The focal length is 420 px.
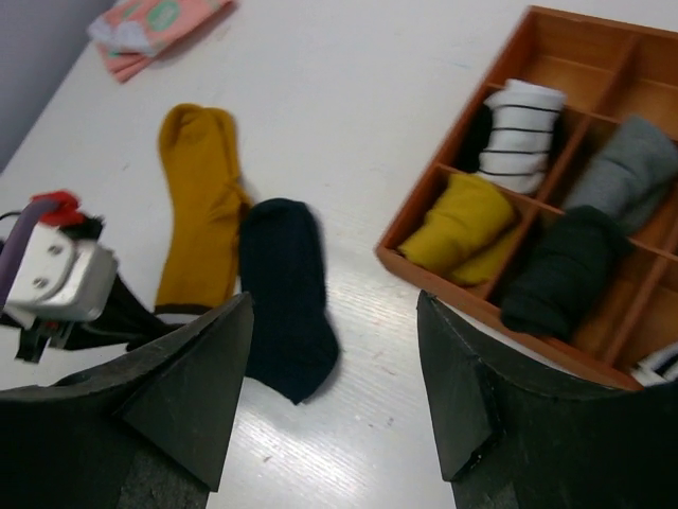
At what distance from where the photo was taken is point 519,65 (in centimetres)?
38.1

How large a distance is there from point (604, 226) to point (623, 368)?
0.102 metres

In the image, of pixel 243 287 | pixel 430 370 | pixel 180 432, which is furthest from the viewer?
pixel 243 287

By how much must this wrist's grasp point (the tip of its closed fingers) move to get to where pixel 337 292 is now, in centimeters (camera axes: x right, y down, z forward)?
(-0.4, 1.7, 22.5)

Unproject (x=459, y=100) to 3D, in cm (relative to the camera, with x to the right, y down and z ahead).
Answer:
(10.9, -14.8, 40.4)

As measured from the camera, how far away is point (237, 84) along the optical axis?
50.5cm

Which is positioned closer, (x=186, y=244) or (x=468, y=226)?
(x=468, y=226)

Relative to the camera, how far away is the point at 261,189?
0.440 meters

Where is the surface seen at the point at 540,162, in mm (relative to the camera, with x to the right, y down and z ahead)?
(152, -70, 325)

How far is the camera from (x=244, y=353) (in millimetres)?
138

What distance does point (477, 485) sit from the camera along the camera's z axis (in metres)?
0.079

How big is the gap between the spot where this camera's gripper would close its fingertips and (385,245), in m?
0.179

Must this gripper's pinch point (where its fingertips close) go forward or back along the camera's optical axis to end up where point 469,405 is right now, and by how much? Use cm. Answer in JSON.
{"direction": "back", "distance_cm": 6.7}

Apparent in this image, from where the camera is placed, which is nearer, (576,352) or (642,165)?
(576,352)

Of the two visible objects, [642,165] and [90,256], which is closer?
[90,256]

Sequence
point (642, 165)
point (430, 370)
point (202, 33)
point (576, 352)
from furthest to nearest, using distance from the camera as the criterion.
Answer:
1. point (202, 33)
2. point (642, 165)
3. point (576, 352)
4. point (430, 370)

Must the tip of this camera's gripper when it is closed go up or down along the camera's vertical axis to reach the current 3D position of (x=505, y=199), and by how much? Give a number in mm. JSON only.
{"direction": "up", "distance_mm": 58}

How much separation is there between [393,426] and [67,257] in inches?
9.84

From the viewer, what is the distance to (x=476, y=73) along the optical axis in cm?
40.9

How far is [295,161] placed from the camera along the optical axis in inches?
17.28

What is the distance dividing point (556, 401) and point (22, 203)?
68.9cm

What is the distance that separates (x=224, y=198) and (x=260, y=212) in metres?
0.060

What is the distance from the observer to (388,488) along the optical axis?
30.8 cm

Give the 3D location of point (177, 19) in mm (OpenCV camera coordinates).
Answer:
(-227, -310, 549)

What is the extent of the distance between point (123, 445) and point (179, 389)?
0.021 m

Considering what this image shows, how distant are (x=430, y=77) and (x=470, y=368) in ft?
1.316

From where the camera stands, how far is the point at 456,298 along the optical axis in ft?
1.022
